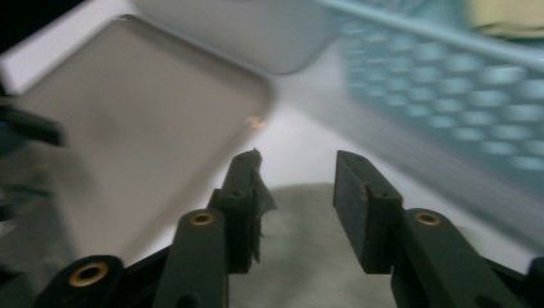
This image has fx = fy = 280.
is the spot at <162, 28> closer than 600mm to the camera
Yep
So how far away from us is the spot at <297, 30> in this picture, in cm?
20.9cm
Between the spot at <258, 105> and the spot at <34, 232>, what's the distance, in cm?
22.0cm
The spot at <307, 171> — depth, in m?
0.195m
